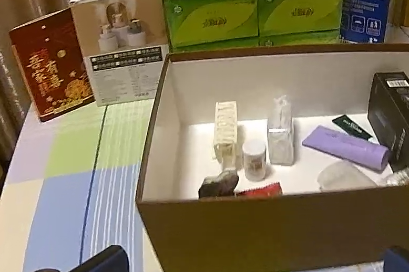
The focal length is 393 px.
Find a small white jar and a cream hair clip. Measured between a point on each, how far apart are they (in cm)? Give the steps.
Small white jar: at (254, 160), depth ≈ 44.5 cm
Cream hair clip: at (224, 131), depth ≈ 47.5 cm
Gap across the image ≈ 5.0 cm
Depth gap = 47.5 − 44.5 = 3.0 cm
Total distance = √(gap across the image² + depth gap²) = √(5.0² + 3.0²) = 5.8 cm
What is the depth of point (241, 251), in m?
0.347
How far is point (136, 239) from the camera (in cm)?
41.2
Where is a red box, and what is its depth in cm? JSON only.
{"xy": [51, 65], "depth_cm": 51.6}
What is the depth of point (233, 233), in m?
0.326
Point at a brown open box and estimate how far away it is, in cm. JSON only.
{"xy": [317, 236], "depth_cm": 34.0}
